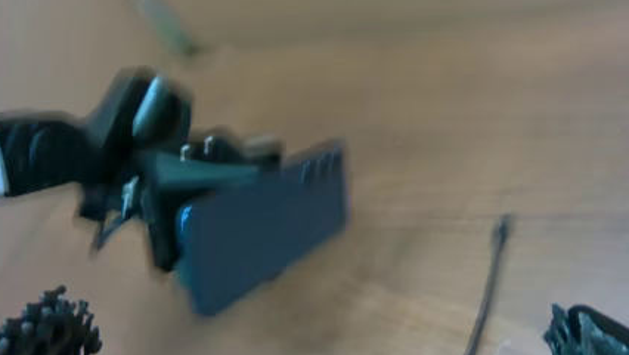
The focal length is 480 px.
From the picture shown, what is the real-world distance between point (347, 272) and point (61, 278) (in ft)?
1.71

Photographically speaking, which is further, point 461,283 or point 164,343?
point 164,343

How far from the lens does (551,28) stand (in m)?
0.56

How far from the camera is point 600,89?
0.47 metres

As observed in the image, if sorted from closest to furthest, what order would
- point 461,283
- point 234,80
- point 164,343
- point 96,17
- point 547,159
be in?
point 461,283, point 547,159, point 164,343, point 234,80, point 96,17

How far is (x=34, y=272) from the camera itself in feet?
2.74

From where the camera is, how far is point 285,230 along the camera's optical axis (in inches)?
13.55

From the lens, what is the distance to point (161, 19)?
1054 millimetres

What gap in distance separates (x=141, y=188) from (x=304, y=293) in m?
0.23

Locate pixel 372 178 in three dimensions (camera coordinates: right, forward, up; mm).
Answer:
(69, 562, 0)

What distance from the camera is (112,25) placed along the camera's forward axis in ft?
3.36

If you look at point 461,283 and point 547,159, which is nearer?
point 461,283

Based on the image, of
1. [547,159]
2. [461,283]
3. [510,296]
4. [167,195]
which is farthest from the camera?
[547,159]

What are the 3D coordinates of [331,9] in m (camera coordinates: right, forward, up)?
(0.027, 0.738, 0.263)

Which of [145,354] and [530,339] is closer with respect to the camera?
[530,339]

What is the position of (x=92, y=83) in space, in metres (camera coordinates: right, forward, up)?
(-0.462, 1.001, 0.196)

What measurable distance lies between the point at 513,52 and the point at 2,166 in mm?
535

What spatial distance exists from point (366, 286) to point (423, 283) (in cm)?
5.8

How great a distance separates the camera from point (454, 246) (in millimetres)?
452

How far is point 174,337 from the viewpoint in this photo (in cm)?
56.9

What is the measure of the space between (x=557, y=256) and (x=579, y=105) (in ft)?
0.57

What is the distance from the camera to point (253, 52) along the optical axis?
0.95 m

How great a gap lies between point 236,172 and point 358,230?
9.20 inches
